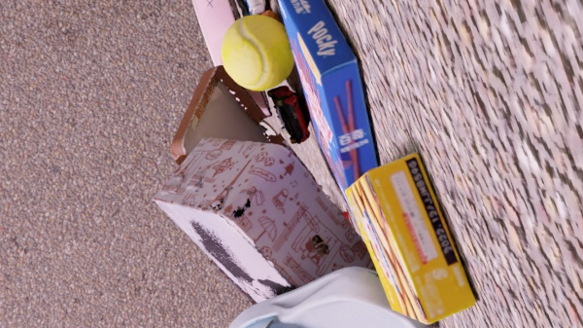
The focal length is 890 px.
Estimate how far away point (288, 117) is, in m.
0.897
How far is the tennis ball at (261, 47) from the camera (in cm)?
78.7
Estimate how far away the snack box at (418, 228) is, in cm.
52.8
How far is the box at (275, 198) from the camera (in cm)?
81.6
